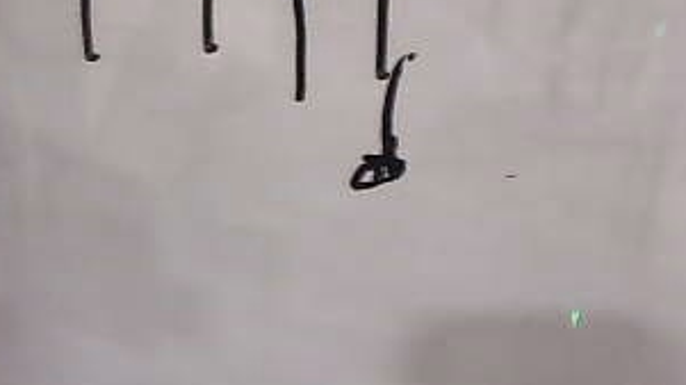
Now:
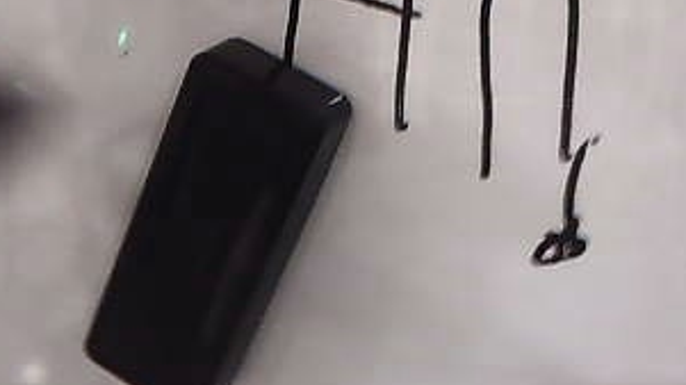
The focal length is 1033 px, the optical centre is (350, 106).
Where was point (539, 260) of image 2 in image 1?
[357, 185]
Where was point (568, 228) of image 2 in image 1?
[386, 150]
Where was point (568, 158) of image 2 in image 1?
[384, 76]
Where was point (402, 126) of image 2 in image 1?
[211, 48]
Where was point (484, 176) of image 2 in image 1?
[299, 100]
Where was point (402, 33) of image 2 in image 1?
out of view
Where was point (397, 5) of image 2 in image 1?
out of view
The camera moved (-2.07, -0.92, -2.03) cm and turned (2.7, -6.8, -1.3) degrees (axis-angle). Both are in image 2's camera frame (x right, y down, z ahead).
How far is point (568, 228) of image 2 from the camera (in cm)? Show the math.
Match in image 1: (386, 150)
Lens distortion: small
Without the rotation = (386, 150) rotated by (-2.7, 6.8, 1.3) degrees = (509, 202)
Parallax in x = 509 - 568 = -59 px
Pixels from centre = 509 - 350 = 159 px
Depth = (focal length * move right - pixels from centre * move ahead) / parallax = (1033 * (-2.07) - 159 * (-2.03)) / (-59) = (-2138.31 - (-322.77)) / (-59) = -1815.54 / (-59) = 30.8 cm
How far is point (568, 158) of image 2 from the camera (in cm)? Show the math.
Match in image 1: (384, 76)
Lens distortion: small
Without the rotation = (384, 76) rotated by (-2.7, 6.8, 1.3) degrees = (508, 127)
Parallax in x = 508 - 568 = -60 px
Pixels from centre = 508 - 350 = 158 px
Depth = (focal length * move right - pixels from centre * move ahead) / parallax = (1033 * (-2.07) - 158 * (-2.03)) / (-60) = (-2138.31 - (-320.74)) / (-60) = -1817.57 / (-60) = 30.3 cm
